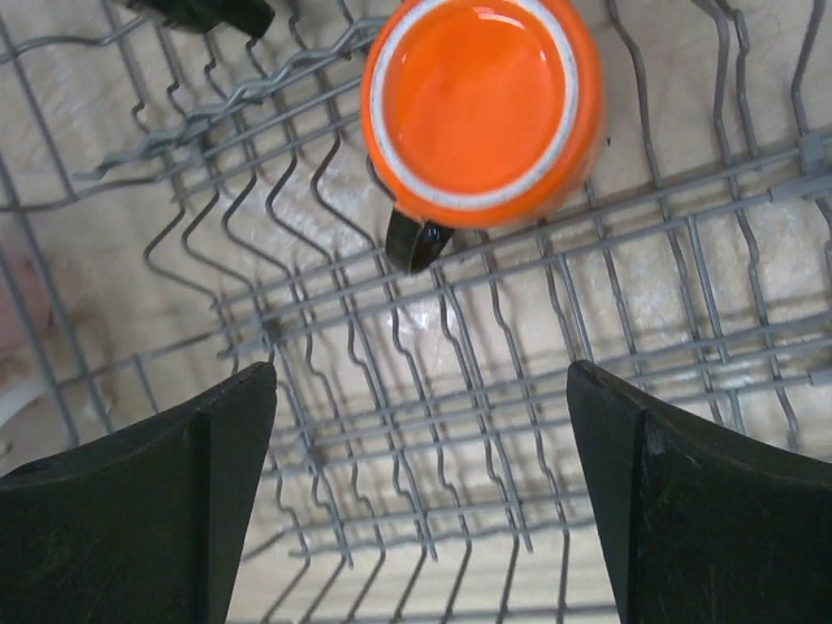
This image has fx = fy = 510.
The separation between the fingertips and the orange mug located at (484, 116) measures 8.7 centimeters.
